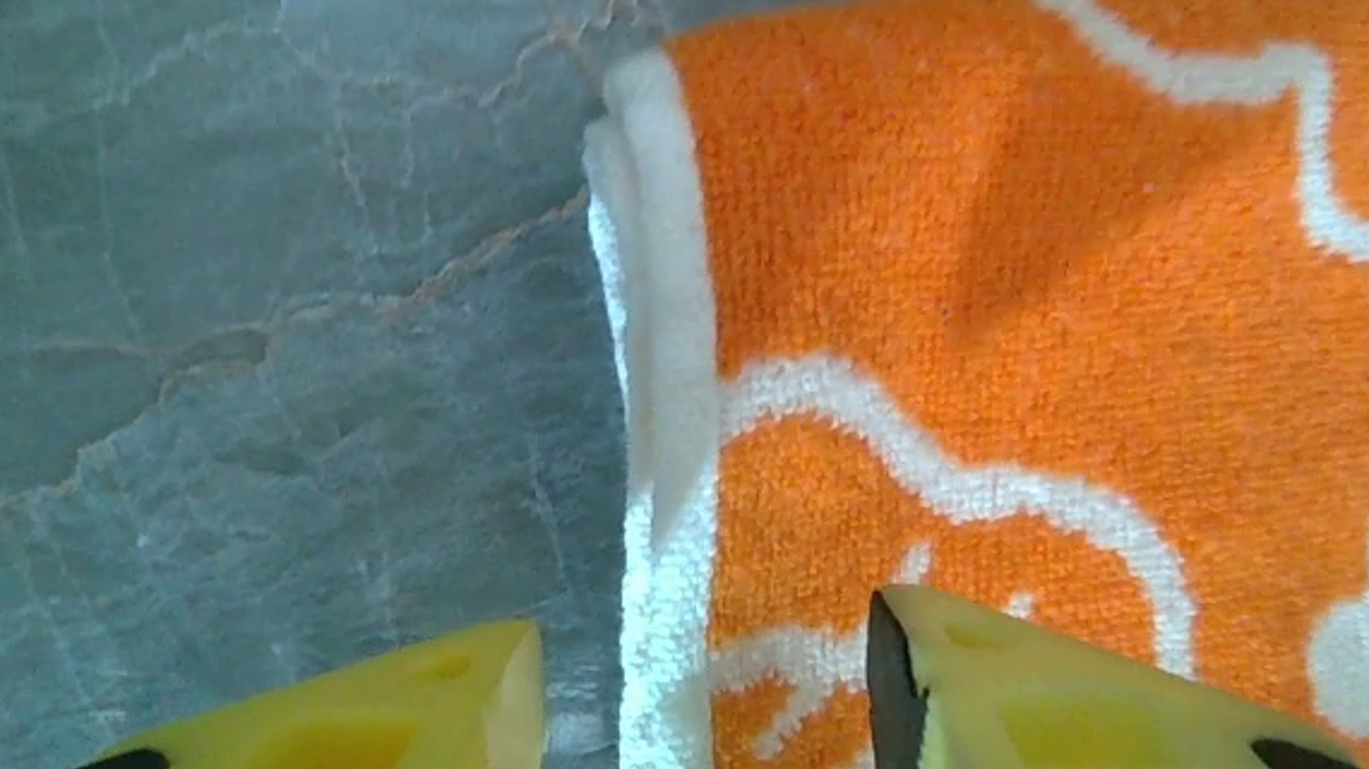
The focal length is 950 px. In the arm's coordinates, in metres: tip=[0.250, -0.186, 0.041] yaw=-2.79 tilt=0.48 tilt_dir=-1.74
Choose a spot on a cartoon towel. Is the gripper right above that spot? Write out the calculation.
Cartoon towel: pixel (1043, 299)
Where the gripper would land: (681, 603)
Offset right in the picture ≈ 0.045 m
Offset up in the picture ≈ 0.032 m
Picture right, in the arm's axes = (cos(yaw), sin(yaw)) = (cos(-2.79), sin(-2.79)) = (-0.939, -0.344)
Picture up, in the arm's axes = (-sin(yaw), cos(yaw)) = (0.344, -0.939)
Move = offset right × picture right + offset up × picture up = 0.045 × (-0.939, -0.344) + 0.032 × (0.344, -0.939) = (-0.031, -0.046) m
New position = tip + move = (0.250, -0.186) + (-0.031, -0.046) = (0.219, -0.232) m
Distance to move = √((-0.031)² + (-0.046)²) = 0.055 m
Lined up (within 0.02 m)? 0.055 ≥ 0.02, so no
